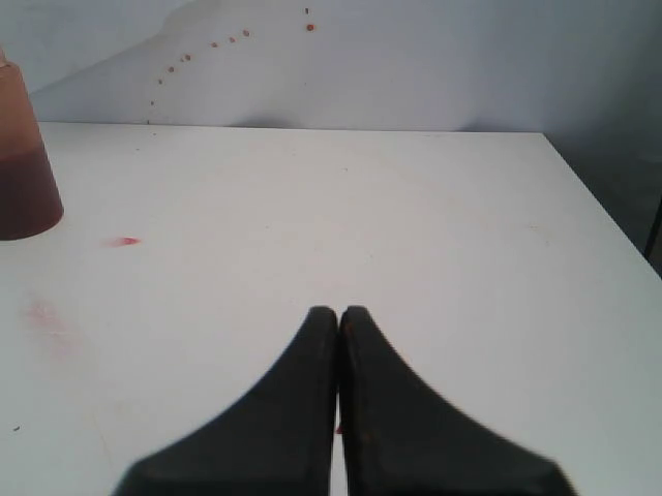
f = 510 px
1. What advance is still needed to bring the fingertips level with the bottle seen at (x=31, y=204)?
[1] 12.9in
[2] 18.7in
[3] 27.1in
1
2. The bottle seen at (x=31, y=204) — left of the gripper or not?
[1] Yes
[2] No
1
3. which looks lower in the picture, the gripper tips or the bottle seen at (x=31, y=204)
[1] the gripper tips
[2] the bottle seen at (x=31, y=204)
1
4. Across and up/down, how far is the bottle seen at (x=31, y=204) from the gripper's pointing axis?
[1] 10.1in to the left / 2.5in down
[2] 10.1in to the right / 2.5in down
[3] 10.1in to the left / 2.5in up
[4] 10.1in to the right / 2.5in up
1
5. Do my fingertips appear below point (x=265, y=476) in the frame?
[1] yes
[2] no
2
